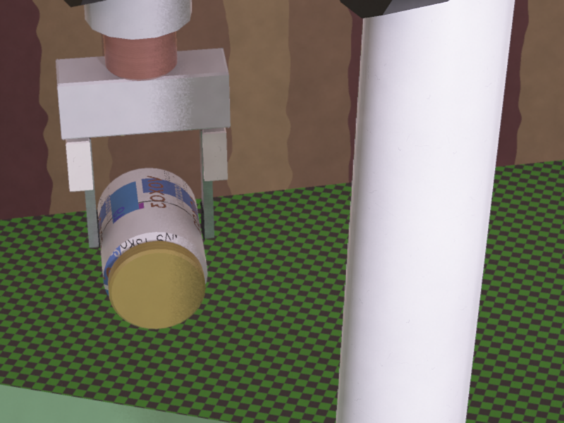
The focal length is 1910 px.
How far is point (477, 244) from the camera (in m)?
1.029
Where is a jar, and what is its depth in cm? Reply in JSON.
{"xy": [151, 248], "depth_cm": 139.5}
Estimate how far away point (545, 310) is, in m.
3.201
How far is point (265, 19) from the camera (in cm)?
339.4
